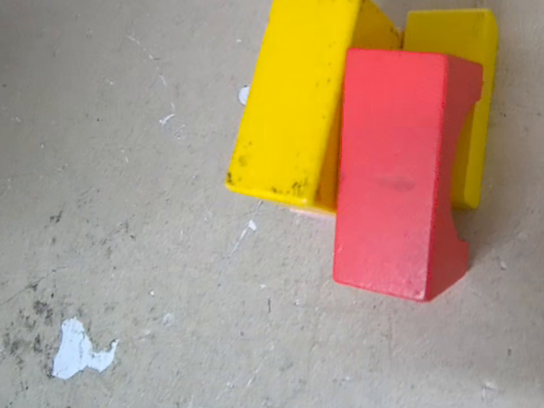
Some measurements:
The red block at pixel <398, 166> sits 13 cm from the camera.
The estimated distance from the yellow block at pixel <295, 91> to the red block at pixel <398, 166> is 3 cm.
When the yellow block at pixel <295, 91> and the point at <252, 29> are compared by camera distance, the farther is the point at <252, 29>.
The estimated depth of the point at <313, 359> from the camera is 18 cm.
